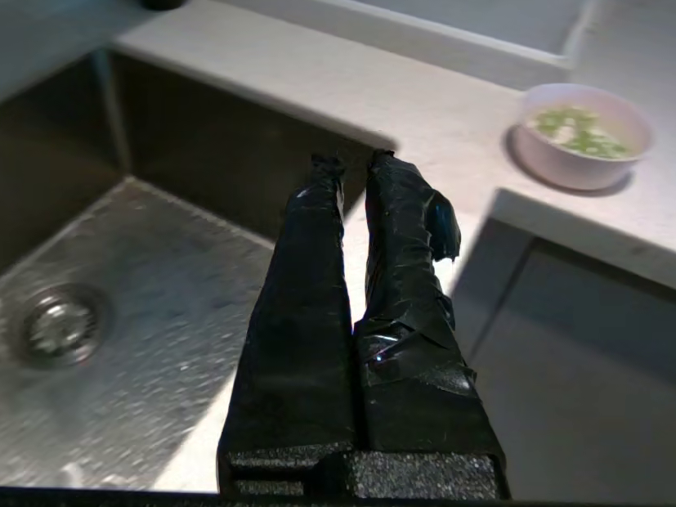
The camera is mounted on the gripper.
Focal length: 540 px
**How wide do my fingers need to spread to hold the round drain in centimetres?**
~10.1 cm

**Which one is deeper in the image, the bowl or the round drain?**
the round drain

